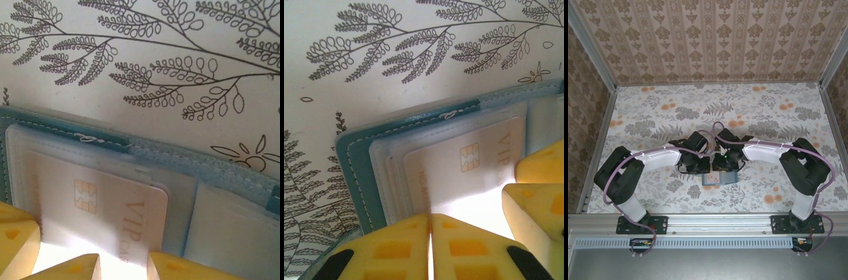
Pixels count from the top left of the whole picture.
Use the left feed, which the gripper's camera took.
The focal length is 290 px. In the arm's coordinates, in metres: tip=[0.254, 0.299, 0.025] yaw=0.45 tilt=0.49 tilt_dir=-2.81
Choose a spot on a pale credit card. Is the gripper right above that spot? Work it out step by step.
Pale credit card: pixel (104, 208)
Where the gripper would land: (129, 260)
Offset right in the image ≈ -0.009 m
Offset up in the image ≈ 0.019 m
Image right, in the arm's axes = (cos(yaw), sin(yaw)) = (cos(0.45), sin(0.45)) = (0.900, 0.435)
Image up, in the arm's axes = (-sin(yaw), cos(yaw)) = (-0.435, 0.900)
Move = offset right × image right + offset up × image up = -0.009 × (0.900, 0.435) + 0.019 × (-0.435, 0.900) = (-0.016, 0.013) m
New position = tip + move = (0.254, 0.299) + (-0.016, 0.013) = (0.238, 0.312) m
Length of the move = √((-0.016)² + 0.013²) = 0.021 m
Lined up (within 0.02 m)? 0.021 ≥ 0.02, so no
